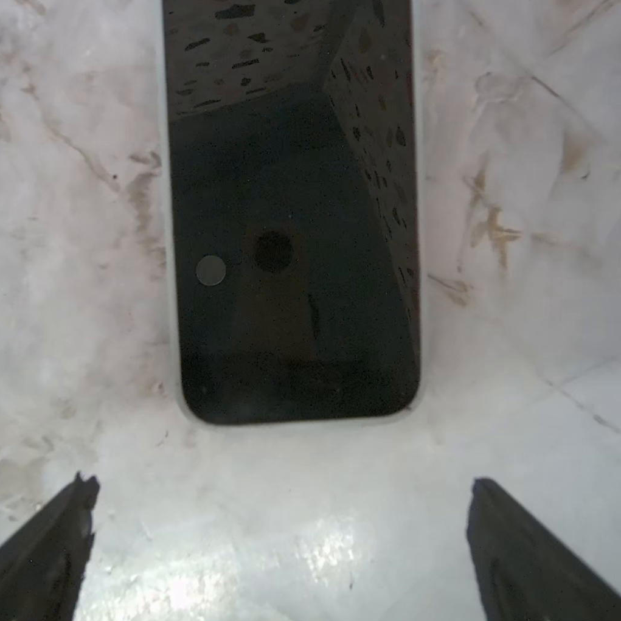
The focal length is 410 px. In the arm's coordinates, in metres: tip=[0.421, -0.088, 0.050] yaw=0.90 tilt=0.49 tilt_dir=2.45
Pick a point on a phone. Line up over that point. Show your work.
Phone: pixel (296, 274)
Going straight down, the gripper lands at: (275, 442)
Gap right in the image: about 0.006 m
Gap up in the image: about 0.049 m
Image right, in the arm's axes = (cos(yaw), sin(yaw)) = (cos(0.90), sin(0.90)) = (0.622, 0.783)
Image up, in the arm's axes = (-sin(yaw), cos(yaw)) = (-0.783, 0.622)
Move = gap right * image right + gap up * image up = 0.006 * (0.622, 0.783) + 0.049 * (-0.783, 0.622) = (-0.035, 0.035) m
Target = tip + move = (0.421, -0.088) + (-0.035, 0.035) = (0.386, -0.053) m
Distance to move = sqrt((-0.035)^2 + 0.035^2) = 0.049 m
Lined up to begin with (within 0.02 m)? 0.049 >= 0.02, so no
